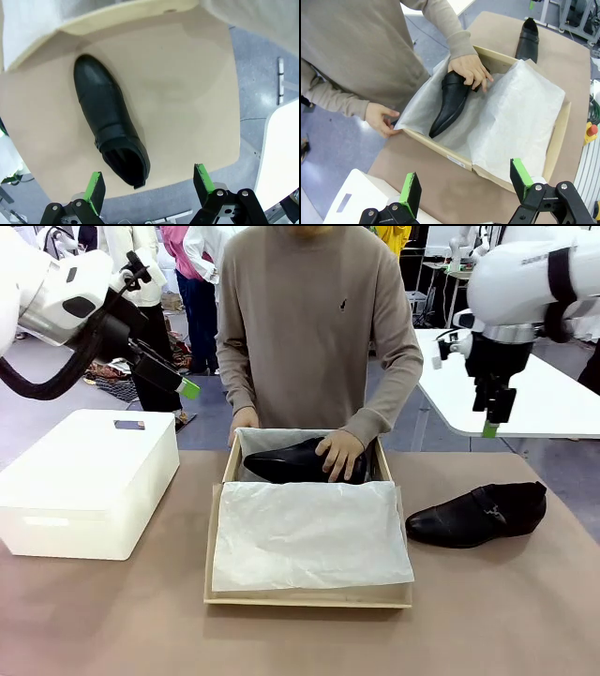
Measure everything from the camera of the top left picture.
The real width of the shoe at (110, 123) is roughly 7 centimeters.
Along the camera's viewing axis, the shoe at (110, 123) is 27 centimeters out.
